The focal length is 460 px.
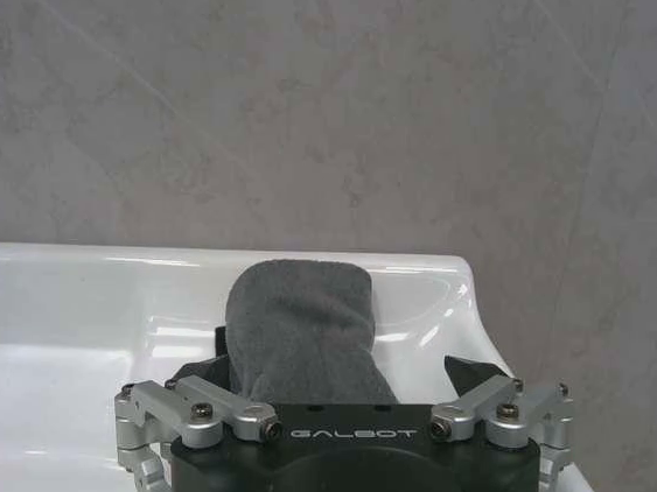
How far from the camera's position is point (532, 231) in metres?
0.311

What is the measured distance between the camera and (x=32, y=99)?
26.4 cm

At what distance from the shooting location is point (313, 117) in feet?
0.914

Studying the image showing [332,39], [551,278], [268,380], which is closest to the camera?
[268,380]

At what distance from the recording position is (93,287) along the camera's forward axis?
0.936 feet

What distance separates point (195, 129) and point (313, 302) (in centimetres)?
13.2

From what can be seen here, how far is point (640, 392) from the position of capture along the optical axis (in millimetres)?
363

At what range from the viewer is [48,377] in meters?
0.272

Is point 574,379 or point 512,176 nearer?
point 512,176

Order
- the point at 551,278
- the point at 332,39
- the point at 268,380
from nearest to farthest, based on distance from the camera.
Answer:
the point at 268,380 < the point at 332,39 < the point at 551,278

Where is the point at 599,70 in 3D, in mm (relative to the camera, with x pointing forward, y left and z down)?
(278, -162, -106)

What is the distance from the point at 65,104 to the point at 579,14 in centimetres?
30.5

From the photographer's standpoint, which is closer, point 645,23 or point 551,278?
point 645,23

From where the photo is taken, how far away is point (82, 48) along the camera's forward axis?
0.257 m

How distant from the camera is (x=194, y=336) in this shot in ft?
0.914

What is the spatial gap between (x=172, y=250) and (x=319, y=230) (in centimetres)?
9.8

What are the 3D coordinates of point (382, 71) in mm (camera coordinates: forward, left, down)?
(272, -32, -103)

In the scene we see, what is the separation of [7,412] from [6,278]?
85mm

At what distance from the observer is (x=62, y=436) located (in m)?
0.235

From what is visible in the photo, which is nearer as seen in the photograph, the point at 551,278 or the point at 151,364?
the point at 151,364

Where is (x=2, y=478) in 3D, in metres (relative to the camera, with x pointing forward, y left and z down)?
(0.214, 0.161, 0.115)

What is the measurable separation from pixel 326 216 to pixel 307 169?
3.3 cm

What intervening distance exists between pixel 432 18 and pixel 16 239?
0.296 meters
